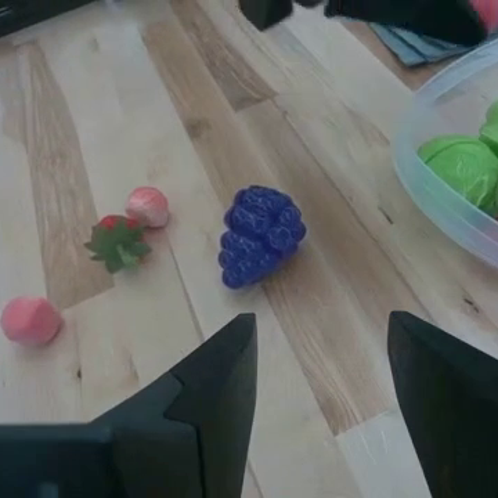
Q: If the small red toy strawberry near (118, 246) were dragged vertically to the bottom of the photo, would the bottom-left quarter contain it?
A: yes
Q: Were the photo reflected across its vertical midline, where would the small red toy strawberry near (118, 246) end up, right or left?
A: right
